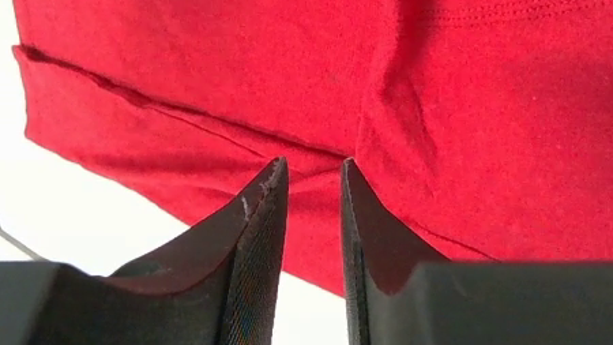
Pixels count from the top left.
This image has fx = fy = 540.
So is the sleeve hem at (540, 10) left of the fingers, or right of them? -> Right
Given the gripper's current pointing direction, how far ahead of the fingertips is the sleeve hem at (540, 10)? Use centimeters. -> 8.3 centimetres
